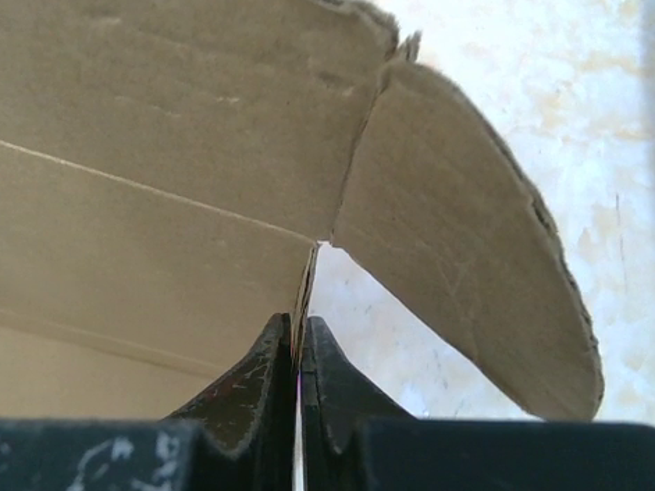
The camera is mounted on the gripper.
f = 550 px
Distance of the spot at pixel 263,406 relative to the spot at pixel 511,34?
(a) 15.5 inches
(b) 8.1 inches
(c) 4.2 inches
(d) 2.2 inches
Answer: a
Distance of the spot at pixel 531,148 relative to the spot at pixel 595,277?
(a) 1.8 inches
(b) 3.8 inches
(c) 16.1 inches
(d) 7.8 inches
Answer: b
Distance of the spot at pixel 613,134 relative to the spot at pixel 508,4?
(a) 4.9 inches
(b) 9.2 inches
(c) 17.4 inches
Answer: a
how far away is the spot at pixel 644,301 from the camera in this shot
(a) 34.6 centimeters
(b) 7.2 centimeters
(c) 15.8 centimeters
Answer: a
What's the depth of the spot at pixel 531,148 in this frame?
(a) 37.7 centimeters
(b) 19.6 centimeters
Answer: a
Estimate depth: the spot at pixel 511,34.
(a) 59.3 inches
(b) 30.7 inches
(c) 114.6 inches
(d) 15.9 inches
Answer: d
